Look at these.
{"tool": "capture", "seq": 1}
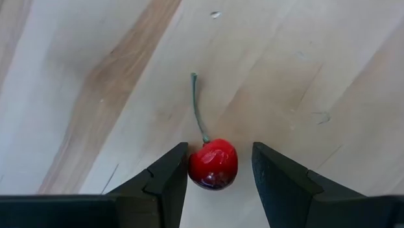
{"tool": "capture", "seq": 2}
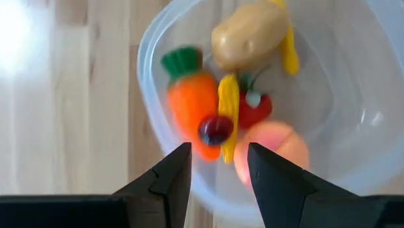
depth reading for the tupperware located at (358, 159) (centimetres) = 17
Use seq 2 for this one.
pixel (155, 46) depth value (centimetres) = 20
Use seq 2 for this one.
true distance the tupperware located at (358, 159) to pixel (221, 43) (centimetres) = 15
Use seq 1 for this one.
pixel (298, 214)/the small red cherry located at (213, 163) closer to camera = pixel (298, 214)
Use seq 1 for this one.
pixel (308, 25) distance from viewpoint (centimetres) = 10
